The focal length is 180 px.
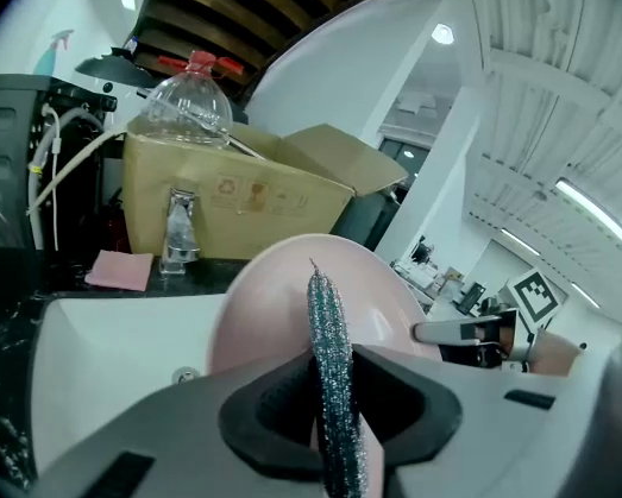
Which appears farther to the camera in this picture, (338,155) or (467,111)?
(467,111)

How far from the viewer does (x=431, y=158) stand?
1.20m

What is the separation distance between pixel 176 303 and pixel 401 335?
1.161 feet

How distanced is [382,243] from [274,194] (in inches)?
50.57

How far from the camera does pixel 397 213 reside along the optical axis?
4.564ft

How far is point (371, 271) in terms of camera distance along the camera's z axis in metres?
0.21

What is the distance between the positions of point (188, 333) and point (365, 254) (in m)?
0.28

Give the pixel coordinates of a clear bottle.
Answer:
[189, 102]

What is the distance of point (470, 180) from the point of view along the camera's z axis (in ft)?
8.16

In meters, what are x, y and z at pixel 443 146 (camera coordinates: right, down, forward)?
(1.058, -0.862, 1.129)

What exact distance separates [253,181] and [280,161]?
0.55 m

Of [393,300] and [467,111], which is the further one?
[467,111]

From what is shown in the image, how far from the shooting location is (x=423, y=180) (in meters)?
1.24

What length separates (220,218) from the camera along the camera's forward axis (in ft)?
1.19

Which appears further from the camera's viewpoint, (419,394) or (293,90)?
(293,90)

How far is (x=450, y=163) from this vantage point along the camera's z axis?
3.600 feet

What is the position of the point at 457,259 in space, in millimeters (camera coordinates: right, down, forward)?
(4276, 290, 4258)

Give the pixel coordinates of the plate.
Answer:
(293, 306)

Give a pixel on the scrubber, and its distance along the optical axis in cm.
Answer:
(333, 386), 7.6 cm

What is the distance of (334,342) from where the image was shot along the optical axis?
0.289 feet
